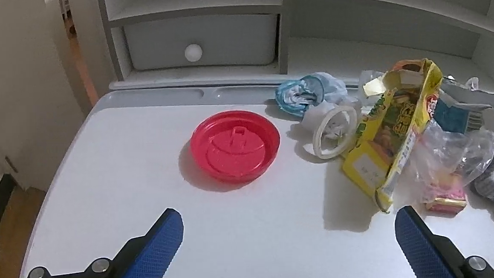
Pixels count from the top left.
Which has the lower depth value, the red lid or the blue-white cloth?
The red lid.
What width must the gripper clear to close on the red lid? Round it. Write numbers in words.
Three inches.
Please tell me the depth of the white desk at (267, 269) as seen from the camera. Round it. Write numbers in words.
Eight inches.
